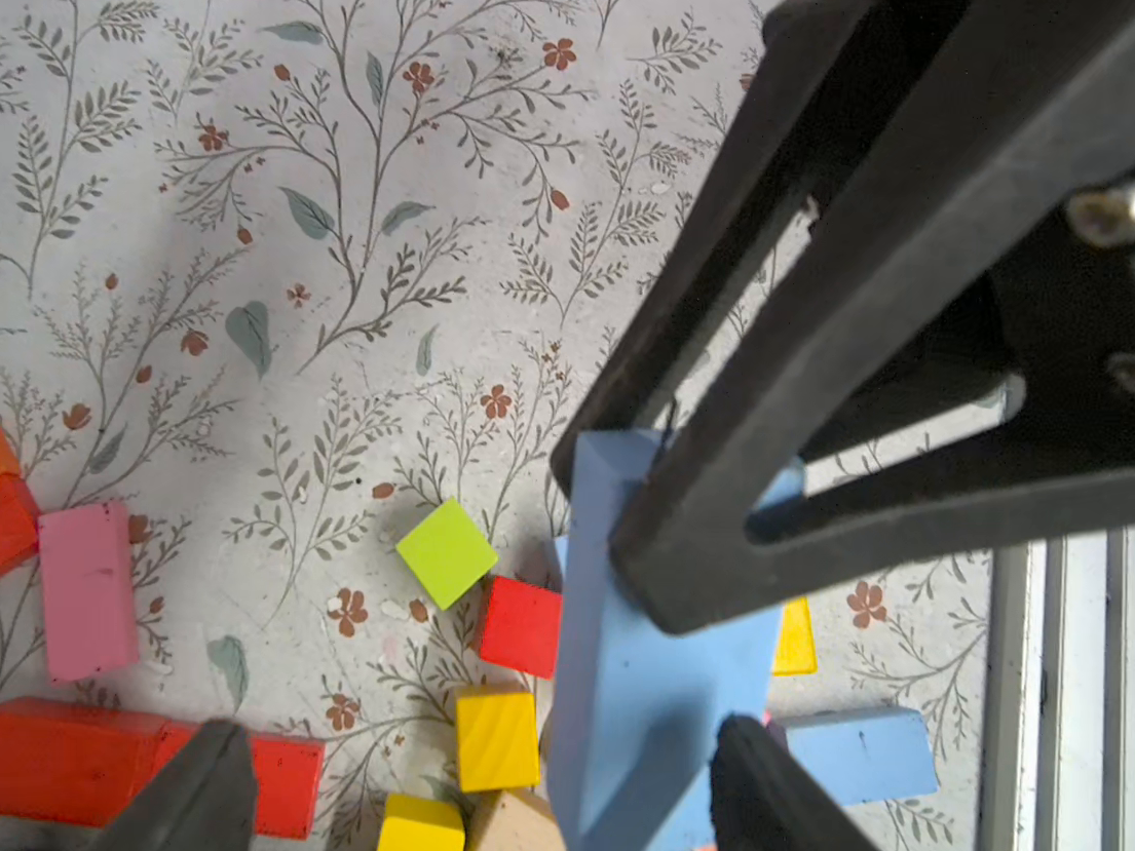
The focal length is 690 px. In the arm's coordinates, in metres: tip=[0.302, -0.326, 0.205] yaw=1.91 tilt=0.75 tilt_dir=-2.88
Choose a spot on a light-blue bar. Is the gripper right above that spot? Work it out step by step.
Light-blue bar: pixel (637, 692)
Going straight down, the gripper lands at: (463, 635)
Error right in the image ≈ 0.018 m
Error up in the image ≈ 0.007 m (measured in the arm's xy plane; from this camera angle, the point appears below the landing spot)
Image right, in the arm's axes = (cos(yaw), sin(yaw)) = (cos(1.91), sin(1.91)) = (-0.333, 0.943)
Image up, in the arm's axes = (-sin(yaw), cos(yaw)) = (-0.943, -0.333)
Move = error right × image right + error up × image up = 0.018 × (-0.333, 0.943) + 0.007 × (-0.943, -0.333) = (-0.013, 0.015) m
Goal = tip + move = (0.302, -0.326) + (-0.013, 0.015) = (0.289, -0.311) m
Length of the move = √((-0.013)² + 0.015²) = 0.01985 m
Lined up (within 0.02 m)? 0.01985 < 0.02, so yes
